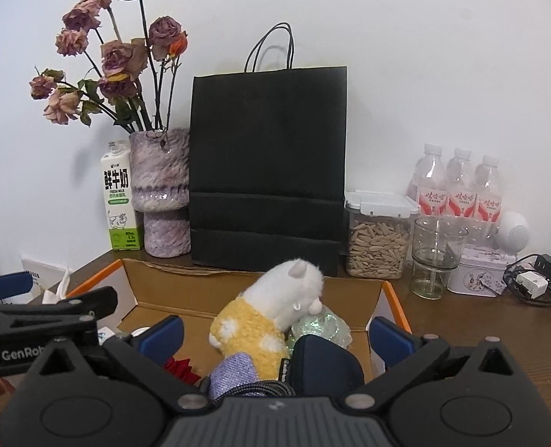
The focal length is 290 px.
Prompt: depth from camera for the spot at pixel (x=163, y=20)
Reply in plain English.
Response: The spot at pixel (x=163, y=20) appears at a camera distance of 0.327 m.

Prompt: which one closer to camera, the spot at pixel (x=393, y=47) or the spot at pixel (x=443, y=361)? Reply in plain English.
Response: Between the spot at pixel (x=443, y=361) and the spot at pixel (x=393, y=47), the nearer to the camera turns out to be the spot at pixel (x=443, y=361).

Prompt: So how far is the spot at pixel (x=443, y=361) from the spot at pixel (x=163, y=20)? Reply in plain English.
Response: The spot at pixel (x=443, y=361) and the spot at pixel (x=163, y=20) are 0.491 m apart.

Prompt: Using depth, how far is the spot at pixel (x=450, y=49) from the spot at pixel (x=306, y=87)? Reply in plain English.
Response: The spot at pixel (x=306, y=87) lies at a distance from the spot at pixel (x=450, y=49) of about 0.316 m.

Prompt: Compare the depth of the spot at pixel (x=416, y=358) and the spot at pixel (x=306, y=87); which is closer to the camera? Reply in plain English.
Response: Looking at the spot at pixel (x=416, y=358) and the spot at pixel (x=306, y=87), the camera sits closer to the spot at pixel (x=416, y=358).

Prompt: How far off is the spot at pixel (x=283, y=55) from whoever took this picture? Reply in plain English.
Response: The spot at pixel (x=283, y=55) has a depth from the camera of 0.471 m.

